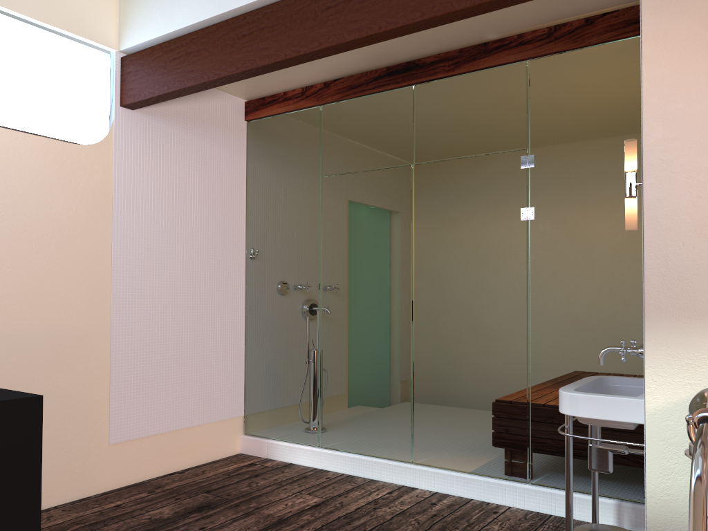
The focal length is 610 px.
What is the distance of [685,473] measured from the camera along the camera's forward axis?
1884 millimetres

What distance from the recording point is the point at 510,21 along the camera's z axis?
3179mm

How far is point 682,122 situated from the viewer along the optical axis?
6.25ft

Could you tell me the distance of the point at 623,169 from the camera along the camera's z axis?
2969mm

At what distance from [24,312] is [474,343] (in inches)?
92.3

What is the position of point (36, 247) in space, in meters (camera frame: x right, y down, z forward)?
(-1.62, -0.22, 3.13)

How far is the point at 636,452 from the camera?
240 cm

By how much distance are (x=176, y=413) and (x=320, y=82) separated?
235 centimetres

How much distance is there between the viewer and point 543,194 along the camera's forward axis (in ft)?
10.4

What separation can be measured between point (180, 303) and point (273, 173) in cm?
110

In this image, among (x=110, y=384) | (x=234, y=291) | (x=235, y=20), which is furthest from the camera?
(x=234, y=291)

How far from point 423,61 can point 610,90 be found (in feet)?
3.61

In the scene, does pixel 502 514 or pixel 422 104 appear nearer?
pixel 502 514

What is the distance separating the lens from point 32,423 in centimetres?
199

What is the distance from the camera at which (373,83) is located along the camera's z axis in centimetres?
380

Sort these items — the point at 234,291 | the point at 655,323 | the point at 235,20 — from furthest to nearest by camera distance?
1. the point at 234,291
2. the point at 235,20
3. the point at 655,323

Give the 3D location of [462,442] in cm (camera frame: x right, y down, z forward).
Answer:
(61, 85, 342)

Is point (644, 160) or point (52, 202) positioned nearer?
point (644, 160)

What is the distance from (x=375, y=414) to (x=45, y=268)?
2.01m

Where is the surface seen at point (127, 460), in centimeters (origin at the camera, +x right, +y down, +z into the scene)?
(-132, 100, 358)

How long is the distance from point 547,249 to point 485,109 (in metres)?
0.87

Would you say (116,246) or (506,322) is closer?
(506,322)

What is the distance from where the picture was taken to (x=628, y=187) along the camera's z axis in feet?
7.29
